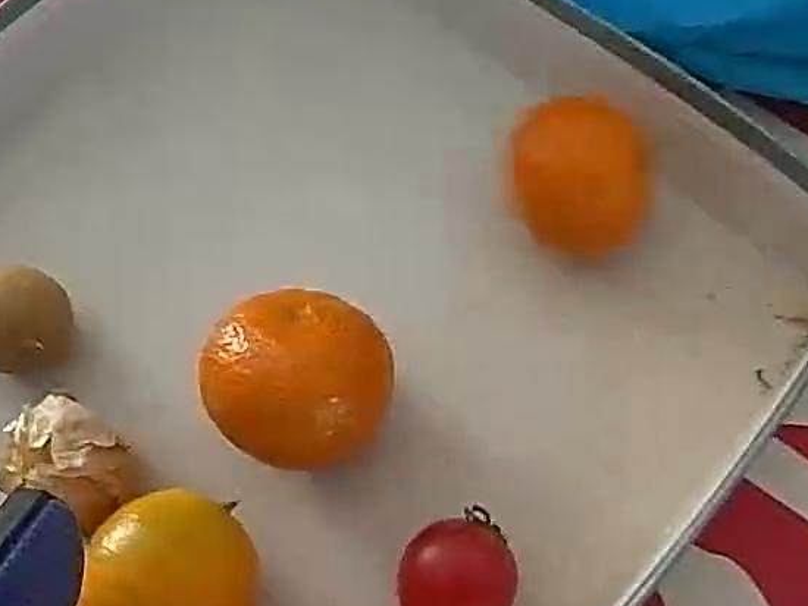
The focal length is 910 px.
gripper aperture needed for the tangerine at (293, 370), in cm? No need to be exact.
About 4 cm
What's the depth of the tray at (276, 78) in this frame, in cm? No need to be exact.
About 24 cm
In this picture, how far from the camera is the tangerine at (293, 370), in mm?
About 165 mm
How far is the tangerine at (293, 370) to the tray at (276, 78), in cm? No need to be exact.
About 10 cm
